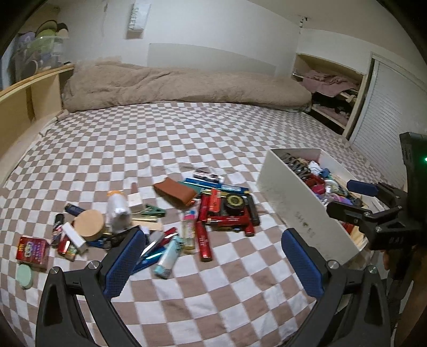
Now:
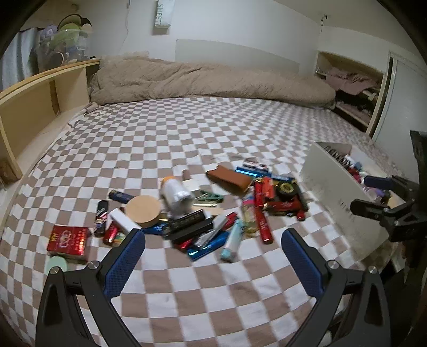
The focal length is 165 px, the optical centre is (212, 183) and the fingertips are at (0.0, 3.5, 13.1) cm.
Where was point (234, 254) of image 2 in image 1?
[168, 271]
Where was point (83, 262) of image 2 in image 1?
[43, 270]
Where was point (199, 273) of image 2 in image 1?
[134, 287]
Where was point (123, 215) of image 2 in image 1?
[72, 228]
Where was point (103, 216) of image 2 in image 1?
[58, 228]
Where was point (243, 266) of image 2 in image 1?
[177, 283]
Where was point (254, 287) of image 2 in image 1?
[186, 305]
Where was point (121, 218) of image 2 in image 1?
[70, 232]
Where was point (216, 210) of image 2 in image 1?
[155, 225]
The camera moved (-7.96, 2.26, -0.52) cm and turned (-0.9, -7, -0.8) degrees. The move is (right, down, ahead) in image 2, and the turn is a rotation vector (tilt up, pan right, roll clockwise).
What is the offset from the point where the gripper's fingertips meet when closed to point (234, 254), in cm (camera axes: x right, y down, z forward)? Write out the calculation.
In image 1: (168, 271)
Lens distortion: too large to triangulate
Depth ≈ 24.5 cm
Right of the camera ≈ 3.6 cm
Down from the camera ≈ 11.4 cm
Offset = (right, down, depth) − fingertips = (3.6, 11.4, 24.5) − (0.0, 3.5, 13.1) = (3.6, 7.9, 11.4) cm
Is that point where the fingertips would close? no
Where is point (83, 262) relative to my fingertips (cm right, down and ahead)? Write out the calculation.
In image 1: (43, 270)
Lens distortion: too large to triangulate
Depth ≈ 18.2 cm
Right of the camera ≈ -21.0 cm
Down from the camera ≈ 12.9 cm
Offset = (right, down, depth) − fingertips = (-21.0, 12.9, 18.2) − (0.0, 3.5, 13.1) = (-21.0, 9.4, 5.1) cm
Is that point where the fingertips would close? no
